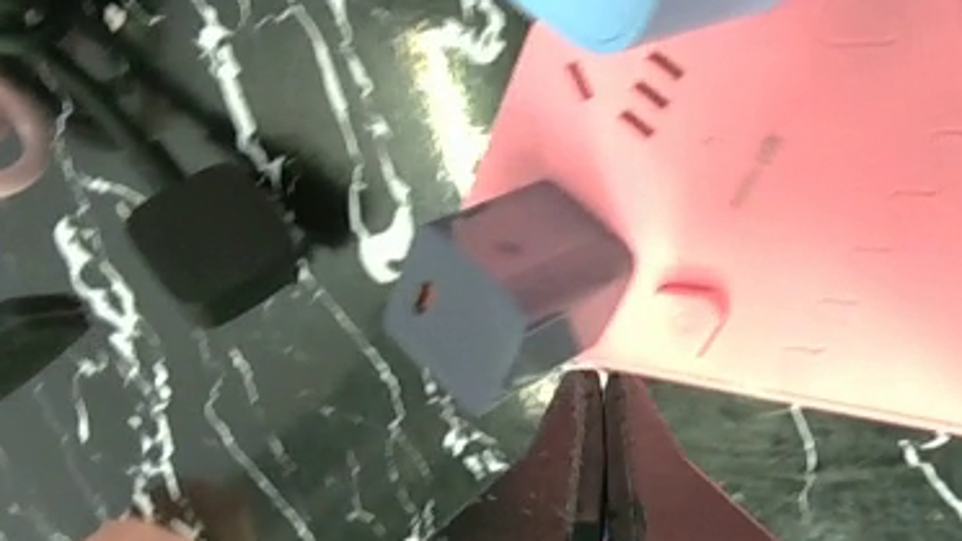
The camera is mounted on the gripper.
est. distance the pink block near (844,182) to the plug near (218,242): 0.171 m
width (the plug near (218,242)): 0.035 m
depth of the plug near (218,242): 0.261 m
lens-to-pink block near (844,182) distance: 0.162 m
